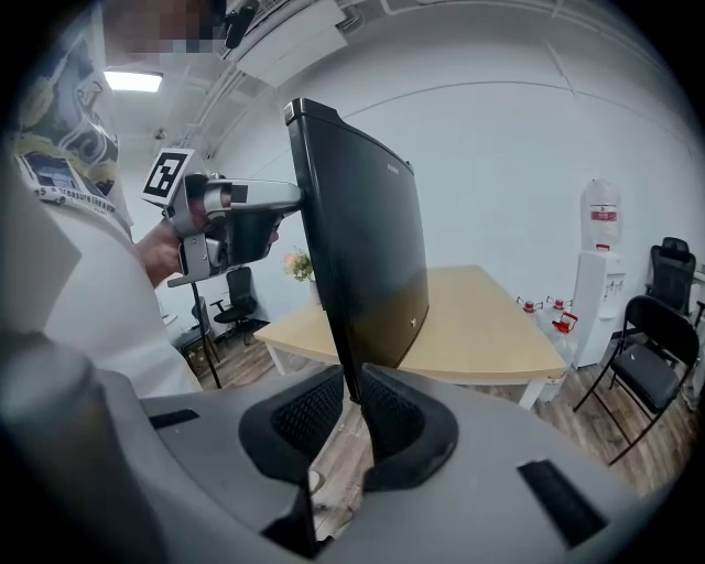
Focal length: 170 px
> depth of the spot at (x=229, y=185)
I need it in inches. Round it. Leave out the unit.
5
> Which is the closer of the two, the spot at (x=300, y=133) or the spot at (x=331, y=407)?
spot at (x=331, y=407)
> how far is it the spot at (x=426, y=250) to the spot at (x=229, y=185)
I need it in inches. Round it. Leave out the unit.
47
